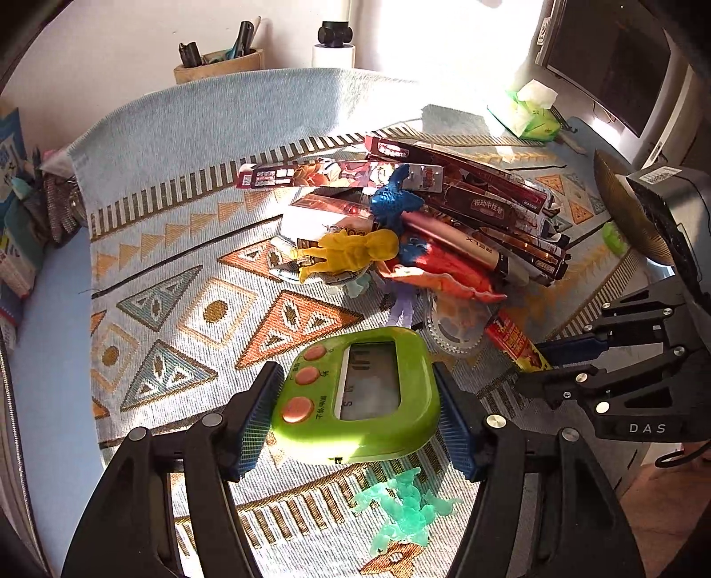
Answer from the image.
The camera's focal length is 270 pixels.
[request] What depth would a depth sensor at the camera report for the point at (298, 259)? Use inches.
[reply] about 6.1 in
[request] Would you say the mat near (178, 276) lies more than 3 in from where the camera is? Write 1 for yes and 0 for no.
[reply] 1
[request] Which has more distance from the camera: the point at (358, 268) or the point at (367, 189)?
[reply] the point at (367, 189)
